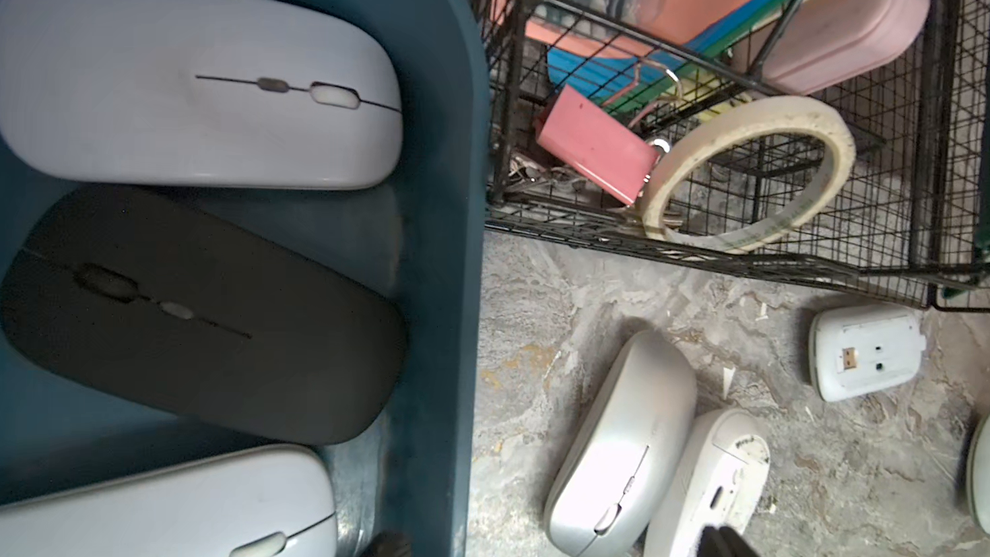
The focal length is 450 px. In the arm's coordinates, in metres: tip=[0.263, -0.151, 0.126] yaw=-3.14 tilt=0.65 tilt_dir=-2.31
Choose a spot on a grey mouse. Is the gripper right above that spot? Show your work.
Grey mouse: pixel (626, 451)
Going straight down, the gripper lands at: (481, 464)
Gap right in the image ~ 0.084 m
Gap up in the image ~ -0.022 m (measured parallel to the ground, though from here the point appears above the landing spot)
Image right, in the arm's axes = (cos(yaw), sin(yaw)) = (cos(-3.14), sin(-3.14)) = (-1.000, -0.002)
Image up, in the arm's axes = (-sin(yaw), cos(yaw)) = (0.002, -1.000)
Move = gap right * image right + gap up * image up = 0.084 * (-1.000, -0.002) + (-0.022) * (0.002, -1.000) = (-0.084, 0.022) m
New position = tip + move = (0.263, -0.151) + (-0.084, 0.022) = (0.179, -0.129) m
Length of the move = sqrt((-0.084)**2 + 0.022**2) = 0.087 m
Lined up (within 0.02 m)? 0.087 >= 0.02, so no
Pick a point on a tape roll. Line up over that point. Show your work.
Tape roll: pixel (778, 114)
Going straight down, the gripper lands at: (481, 464)
Gap right in the image ~ 0.107 m
Gap up in the image ~ 0.111 m
Image right, in the arm's axes = (cos(yaw), sin(yaw)) = (cos(-3.14), sin(-3.14)) = (-1.000, -0.002)
Image up, in the arm's axes = (-sin(yaw), cos(yaw)) = (0.002, -1.000)
Move = gap right * image right + gap up * image up = 0.107 * (-1.000, -0.002) + 0.111 * (0.002, -1.000) = (-0.107, -0.111) m
New position = tip + move = (0.263, -0.151) + (-0.107, -0.111) = (0.156, -0.262) m
Length of the move = sqrt((-0.107)**2 + (-0.111)**2) = 0.154 m
Already lined up (within 0.02 m)? 0.154 >= 0.02, so no
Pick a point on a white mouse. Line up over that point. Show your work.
White mouse: pixel (150, 81)
Going straight down, the gripper lands at: (481, 464)
Gap right in the image ~ -0.087 m
Gap up in the image ~ 0.107 m
Image right, in the arm's axes = (cos(yaw), sin(yaw)) = (cos(-3.14), sin(-3.14)) = (-1.000, -0.002)
Image up, in the arm's axes = (-sin(yaw), cos(yaw)) = (0.002, -1.000)
Move = gap right * image right + gap up * image up = -0.087 * (-1.000, -0.002) + 0.107 * (0.002, -1.000) = (0.087, -0.107) m
New position = tip + move = (0.263, -0.151) + (0.087, -0.107) = (0.350, -0.258) m
Length of the move = sqrt(0.087**2 + (-0.107)**2) = 0.138 m
Already lined up (within 0.02 m)? 0.138 >= 0.02, so no
